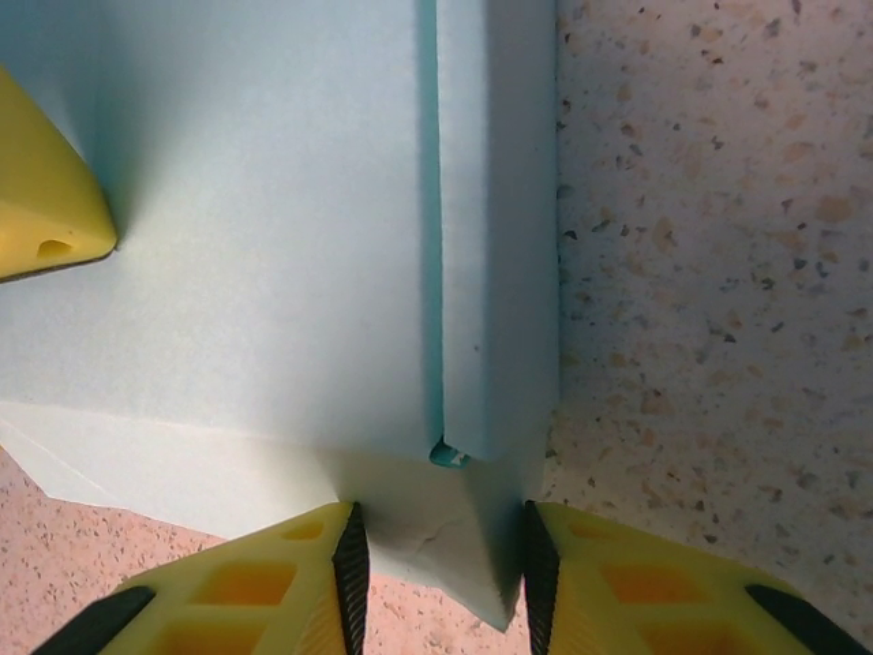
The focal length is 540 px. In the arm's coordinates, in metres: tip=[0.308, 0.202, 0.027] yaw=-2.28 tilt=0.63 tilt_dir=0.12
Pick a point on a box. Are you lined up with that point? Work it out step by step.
Box: pixel (273, 246)
Where the gripper would land if it went straight down: (446, 531)
Offset right in the image ≈ -0.018 m
Offset up in the image ≈ 0.049 m
Image right, in the arm's axes = (cos(yaw), sin(yaw)) = (cos(-2.28), sin(-2.28)) = (-0.651, -0.759)
Image up, in the arm's axes = (-sin(yaw), cos(yaw)) = (0.759, -0.651)
Move = offset right * image right + offset up * image up = -0.018 * (-0.651, -0.759) + 0.049 * (0.759, -0.651) = (0.049, -0.018) m
Goal = tip + move = (0.308, 0.202) + (0.049, -0.018) = (0.357, 0.184) m
Length of the move = sqrt(0.049^2 + (-0.018)^2) = 0.052 m
Lined up (within 0.02 m)? 0.052 >= 0.02, so no
